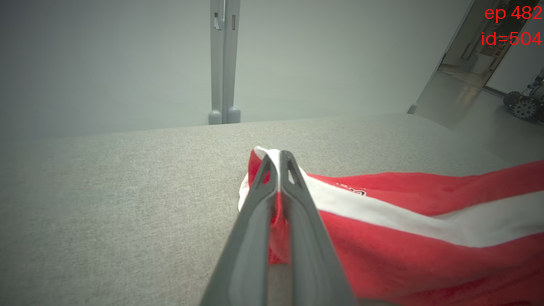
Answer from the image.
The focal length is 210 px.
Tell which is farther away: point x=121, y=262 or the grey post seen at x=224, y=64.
grey post seen at x=224, y=64

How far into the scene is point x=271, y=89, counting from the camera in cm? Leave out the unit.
69.0

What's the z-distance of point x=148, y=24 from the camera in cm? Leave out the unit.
45.4

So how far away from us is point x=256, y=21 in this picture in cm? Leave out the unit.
55.2

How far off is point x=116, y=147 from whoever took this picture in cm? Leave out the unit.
25.6

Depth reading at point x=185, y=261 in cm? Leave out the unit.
15.8

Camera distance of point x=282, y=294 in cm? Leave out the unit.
14.7

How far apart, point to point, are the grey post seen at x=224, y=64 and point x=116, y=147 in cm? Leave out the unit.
40.6

